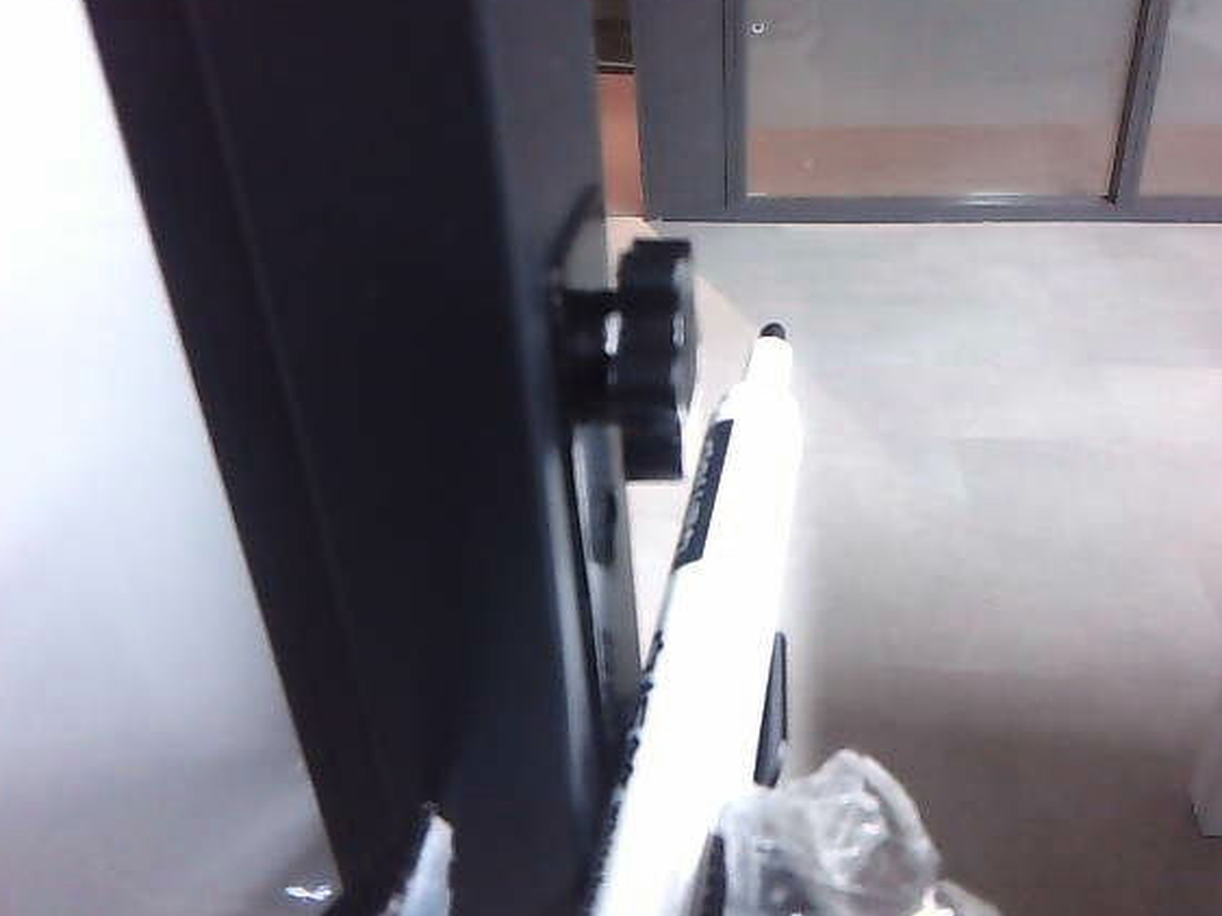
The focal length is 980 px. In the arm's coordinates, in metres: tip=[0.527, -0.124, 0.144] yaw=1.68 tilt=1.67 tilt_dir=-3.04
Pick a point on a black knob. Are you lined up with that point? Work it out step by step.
Black knob: at (639, 348)
Going straight down, the gripper lands at: (590, 817)
Gap right in the picture: about 0.006 m
Gap up in the picture: about 0.010 m
Picture right, in the arm's axes = (cos(yaw), sin(yaw)) = (cos(1.68), sin(1.68)) = (-0.109, 0.994)
Picture up, in the arm's axes = (-sin(yaw), cos(yaw)) = (-0.994, -0.109)
Move = gap right * picture right + gap up * picture up = 0.006 * (-0.109, 0.994) + 0.010 * (-0.994, -0.109) = (-0.011, 0.005) m
Goal = tip + move = (0.527, -0.124) + (-0.011, 0.005) = (0.516, -0.119) m
Distance to move = sqrt((-0.011)^2 + 0.005^2) = 0.012 m
Lined up (within 0.02 m)? 0.012 < 0.02, so yes
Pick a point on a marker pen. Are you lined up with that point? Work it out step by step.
Marker pen: at (715, 569)
Going straight down, the gripper lands at: (590, 817)
Gap right in the picture: about 0.013 m
Gap up in the picture: about 0.044 m
Picture right, in the arm's axes = (cos(yaw), sin(yaw)) = (cos(1.68), sin(1.68)) = (-0.109, 0.994)
Picture up, in the arm's axes = (-sin(yaw), cos(yaw)) = (-0.994, -0.109)
Move = gap right * picture right + gap up * picture up = 0.013 * (-0.109, 0.994) + 0.044 * (-0.994, -0.109) = (-0.045, 0.008) m
Goal = tip + move = (0.527, -0.124) + (-0.045, 0.008) = (0.482, -0.116) m
Distance to move = sqrt((-0.045)^2 + 0.008^2) = 0.046 m
Lined up (within 0.02 m)? 0.046 >= 0.02, so no
